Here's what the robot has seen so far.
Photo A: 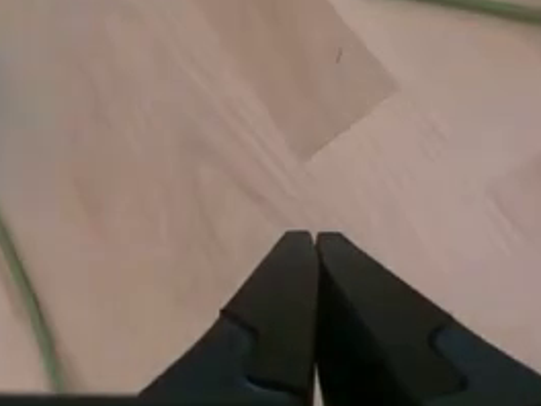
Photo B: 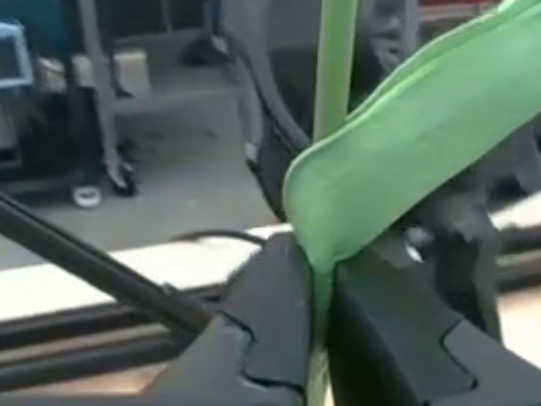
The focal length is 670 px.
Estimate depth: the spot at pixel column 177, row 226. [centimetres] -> 212.1 centimeters.
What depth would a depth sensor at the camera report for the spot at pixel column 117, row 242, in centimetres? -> 205.7 centimeters.
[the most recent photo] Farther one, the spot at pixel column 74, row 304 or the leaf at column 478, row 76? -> The spot at pixel column 74, row 304.
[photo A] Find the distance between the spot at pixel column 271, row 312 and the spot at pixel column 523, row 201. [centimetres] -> 17.6 centimeters.
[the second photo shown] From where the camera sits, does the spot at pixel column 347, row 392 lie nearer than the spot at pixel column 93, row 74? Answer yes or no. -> Yes.
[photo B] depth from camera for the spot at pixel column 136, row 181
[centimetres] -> 238.9 centimeters.
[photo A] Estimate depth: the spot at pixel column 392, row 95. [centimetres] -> 25.5 centimeters.
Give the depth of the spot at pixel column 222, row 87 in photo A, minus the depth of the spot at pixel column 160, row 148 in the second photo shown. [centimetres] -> -237.6 centimeters.
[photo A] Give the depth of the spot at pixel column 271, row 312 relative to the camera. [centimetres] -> 7.6 centimeters.
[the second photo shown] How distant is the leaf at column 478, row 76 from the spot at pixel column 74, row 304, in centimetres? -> 56.8 centimeters.
